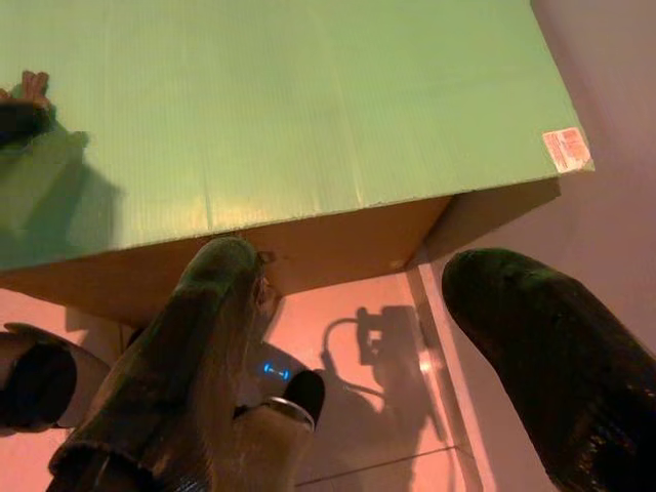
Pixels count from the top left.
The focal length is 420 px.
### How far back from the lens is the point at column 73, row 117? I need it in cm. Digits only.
25.5

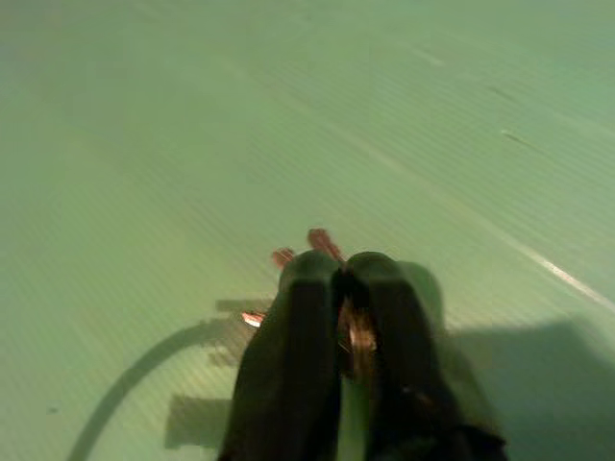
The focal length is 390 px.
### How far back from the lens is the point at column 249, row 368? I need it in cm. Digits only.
6.8

